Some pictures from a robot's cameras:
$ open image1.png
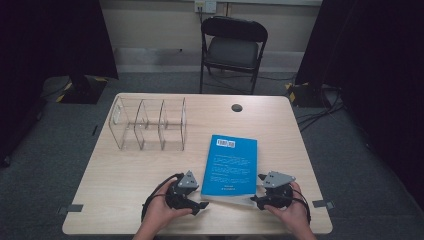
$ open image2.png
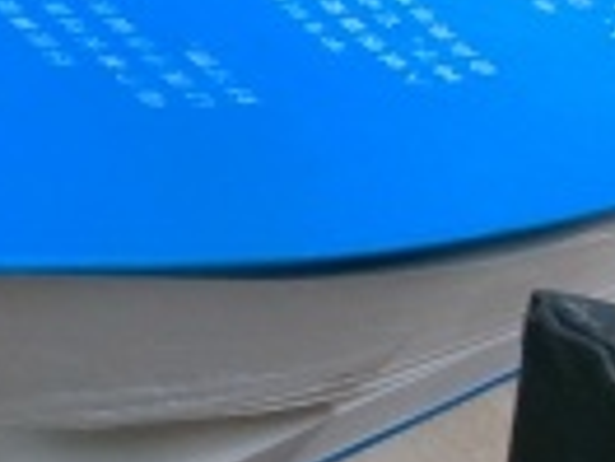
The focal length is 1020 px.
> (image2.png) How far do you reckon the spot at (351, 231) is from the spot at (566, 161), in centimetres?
approx 4.1 centimeters
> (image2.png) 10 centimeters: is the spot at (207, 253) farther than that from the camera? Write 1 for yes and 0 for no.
0
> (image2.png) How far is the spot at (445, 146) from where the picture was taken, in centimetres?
11.7 centimeters from the camera.
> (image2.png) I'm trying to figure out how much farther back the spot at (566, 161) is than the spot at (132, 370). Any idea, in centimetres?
4.0 centimeters more distance.
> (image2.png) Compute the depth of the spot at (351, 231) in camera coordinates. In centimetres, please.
Around 9.1 centimeters.
